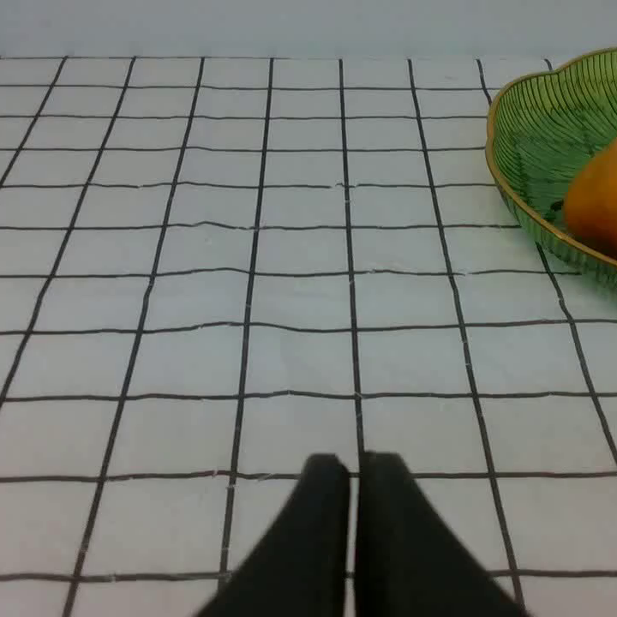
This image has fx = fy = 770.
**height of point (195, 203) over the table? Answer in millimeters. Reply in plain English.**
Measured up from the table, point (195, 203) is at 0 millimetres.

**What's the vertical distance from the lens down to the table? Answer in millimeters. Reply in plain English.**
The camera is 236 millimetres above the table.

